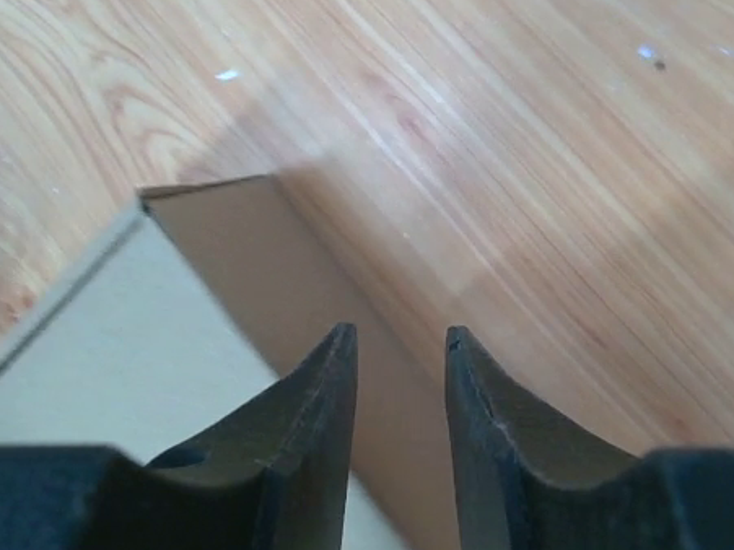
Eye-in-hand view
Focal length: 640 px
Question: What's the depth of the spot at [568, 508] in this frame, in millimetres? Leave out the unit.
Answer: 44

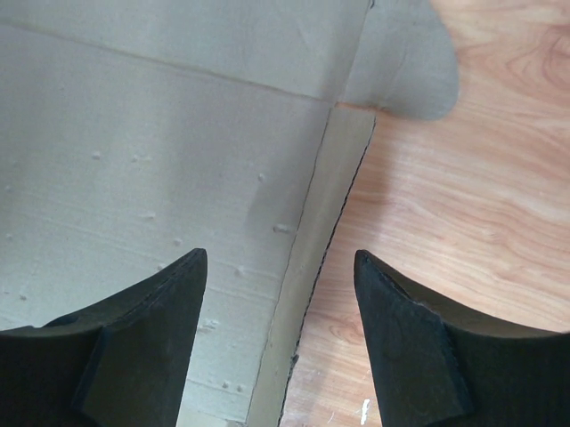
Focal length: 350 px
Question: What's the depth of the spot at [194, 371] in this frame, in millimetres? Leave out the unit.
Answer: 262

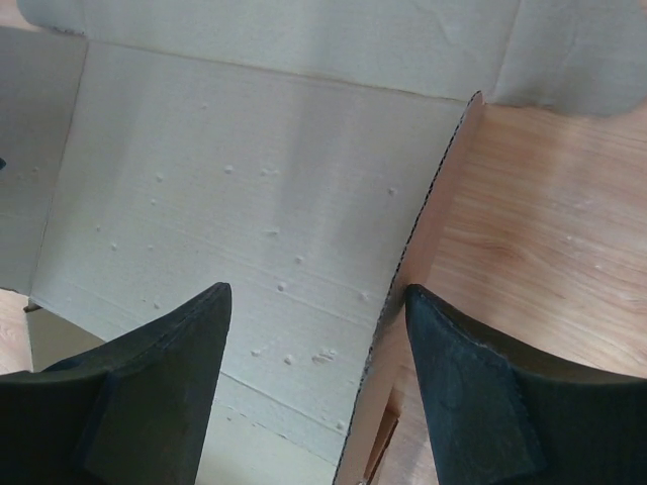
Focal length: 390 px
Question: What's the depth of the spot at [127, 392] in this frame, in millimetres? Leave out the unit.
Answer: 71

